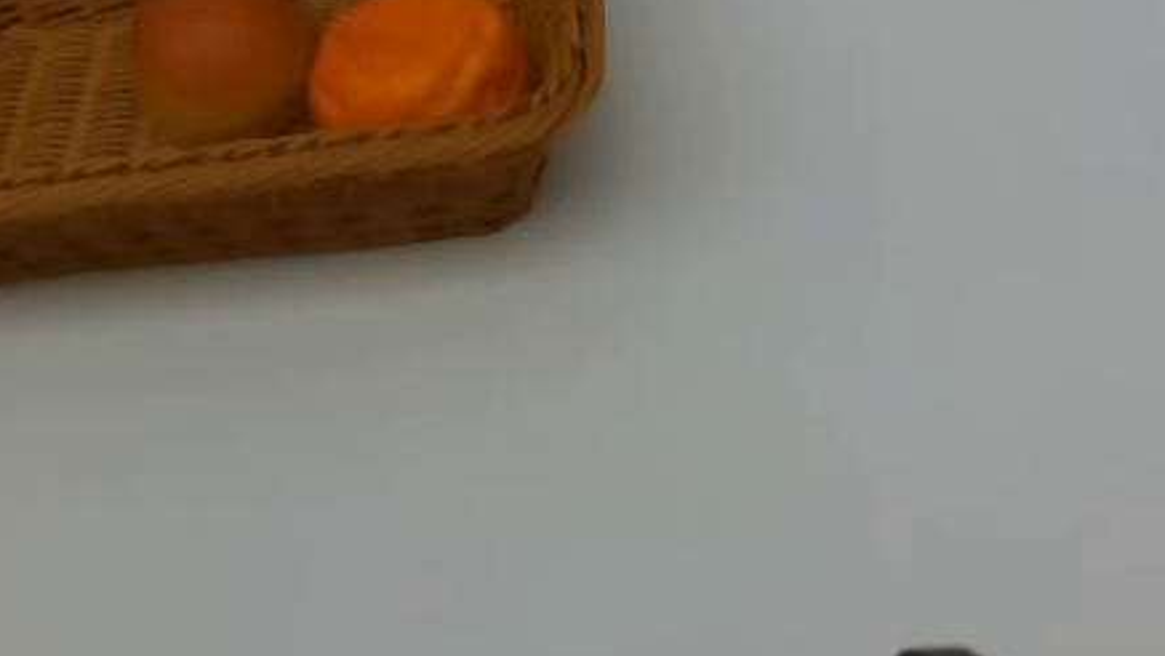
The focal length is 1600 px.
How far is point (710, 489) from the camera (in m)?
0.461
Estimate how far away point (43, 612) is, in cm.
46.7
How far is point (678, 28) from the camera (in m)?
0.605
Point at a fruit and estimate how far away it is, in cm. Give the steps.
Location: (219, 30)
Endpoints: (134, 56), (310, 56)
Span in the image = 310 - 134 = 176 px
Real span ~ 6.2 cm
Distance from the camera = focal length * real span / span in the image = 1600 * 6.2 / 176 = 56.4 cm
